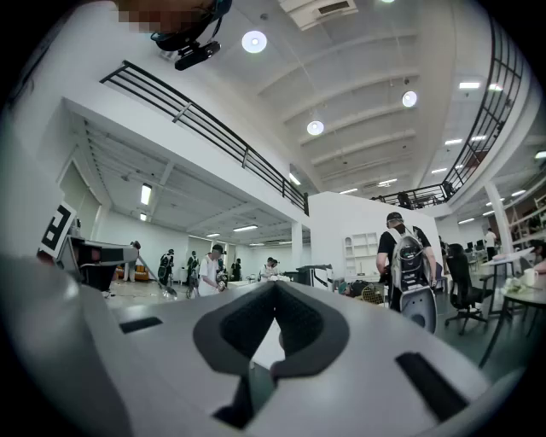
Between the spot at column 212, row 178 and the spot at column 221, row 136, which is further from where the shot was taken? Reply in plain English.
Comparing how far the spot at column 221, row 136 and the spot at column 212, row 178 are from the camera, the farther is the spot at column 221, row 136.
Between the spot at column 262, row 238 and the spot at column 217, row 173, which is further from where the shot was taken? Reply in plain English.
Comparing how far the spot at column 217, row 173 and the spot at column 262, row 238 are from the camera, the farther is the spot at column 262, row 238.
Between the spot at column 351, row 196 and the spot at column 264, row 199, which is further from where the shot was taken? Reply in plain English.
Comparing how far the spot at column 264, row 199 and the spot at column 351, row 196 are from the camera, the farther is the spot at column 351, row 196.
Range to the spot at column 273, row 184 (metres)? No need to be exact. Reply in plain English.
The depth of the spot at column 273, row 184 is 3.6 meters.
